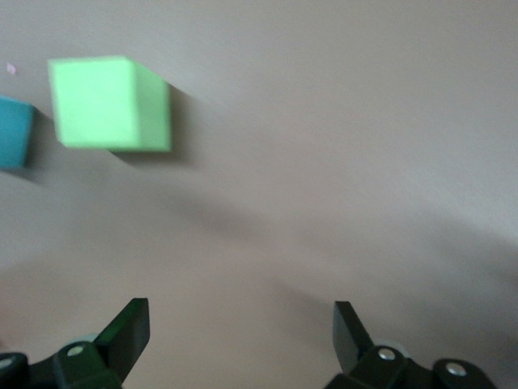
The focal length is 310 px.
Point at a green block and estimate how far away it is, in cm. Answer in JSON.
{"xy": [109, 104], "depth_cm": 21.7}
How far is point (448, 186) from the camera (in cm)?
25.8
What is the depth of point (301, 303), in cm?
28.4
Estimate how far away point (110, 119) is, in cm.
21.8
